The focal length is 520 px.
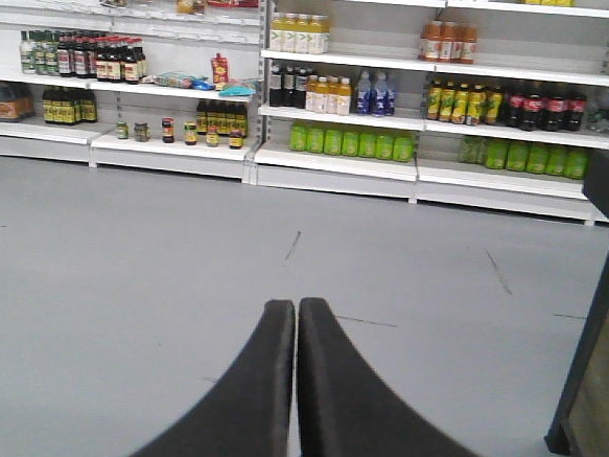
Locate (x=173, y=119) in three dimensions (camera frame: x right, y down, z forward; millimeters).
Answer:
(-810, -674, 3171)

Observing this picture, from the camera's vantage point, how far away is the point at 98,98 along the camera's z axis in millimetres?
3211

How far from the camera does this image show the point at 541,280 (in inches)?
83.91

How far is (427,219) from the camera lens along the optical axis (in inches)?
103.39

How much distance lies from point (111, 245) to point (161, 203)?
1.562ft

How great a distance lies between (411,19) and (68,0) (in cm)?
198.0

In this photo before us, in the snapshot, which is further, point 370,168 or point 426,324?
point 370,168

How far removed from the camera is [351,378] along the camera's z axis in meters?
0.08

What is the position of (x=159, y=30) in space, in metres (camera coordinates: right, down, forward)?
(-0.859, -1.169, 3.015)

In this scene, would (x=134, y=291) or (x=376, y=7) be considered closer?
(x=134, y=291)

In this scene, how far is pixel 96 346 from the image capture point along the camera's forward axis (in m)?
1.55

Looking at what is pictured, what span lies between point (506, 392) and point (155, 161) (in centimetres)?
216.8

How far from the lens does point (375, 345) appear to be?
1658mm

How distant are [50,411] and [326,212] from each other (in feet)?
5.19

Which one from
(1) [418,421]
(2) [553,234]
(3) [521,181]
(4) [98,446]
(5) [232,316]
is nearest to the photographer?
(1) [418,421]

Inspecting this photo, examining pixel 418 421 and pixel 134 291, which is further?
pixel 134 291

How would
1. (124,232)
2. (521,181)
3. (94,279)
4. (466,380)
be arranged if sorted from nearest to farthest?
(466,380), (94,279), (124,232), (521,181)

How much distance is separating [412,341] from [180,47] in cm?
226.4

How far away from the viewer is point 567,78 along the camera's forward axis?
8.399ft

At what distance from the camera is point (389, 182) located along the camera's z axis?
2773mm

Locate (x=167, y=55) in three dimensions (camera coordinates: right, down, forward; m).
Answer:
(-0.829, -1.044, 3.088)

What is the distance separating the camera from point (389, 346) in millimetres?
1658

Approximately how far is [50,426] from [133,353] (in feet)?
1.00
